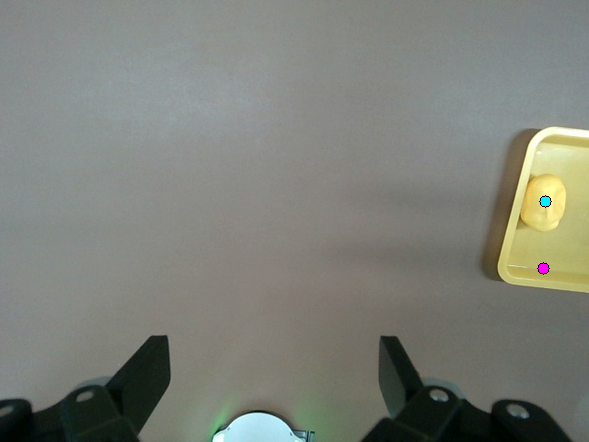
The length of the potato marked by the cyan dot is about 0.089 m.
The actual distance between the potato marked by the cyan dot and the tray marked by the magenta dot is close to 0.139 m.
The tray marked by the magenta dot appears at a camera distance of 0.621 m.
